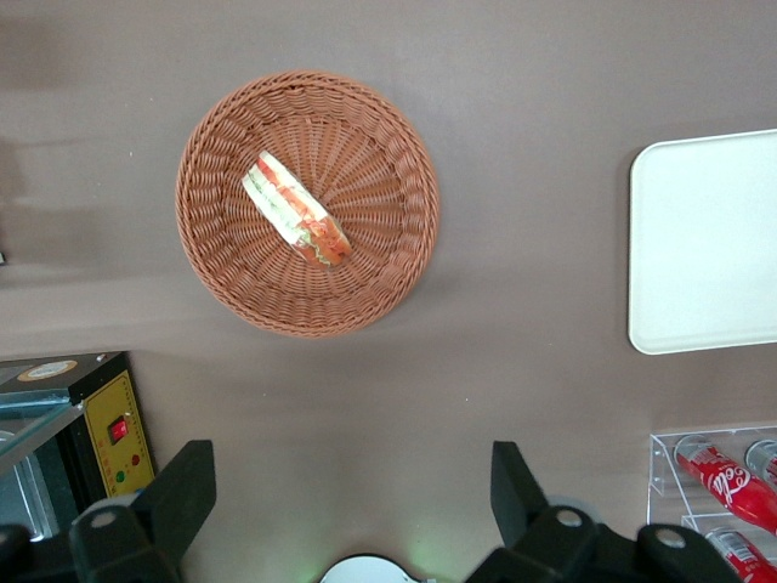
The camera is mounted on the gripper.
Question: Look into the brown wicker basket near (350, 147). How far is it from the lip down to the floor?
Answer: ~4.8 cm.

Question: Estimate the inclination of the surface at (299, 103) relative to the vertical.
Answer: ~30 deg.

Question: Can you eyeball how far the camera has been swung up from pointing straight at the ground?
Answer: ~14 deg.

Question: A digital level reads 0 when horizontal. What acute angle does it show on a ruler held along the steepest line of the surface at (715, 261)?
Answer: ~0 deg.

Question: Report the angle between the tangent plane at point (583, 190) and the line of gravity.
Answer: ~90 deg.

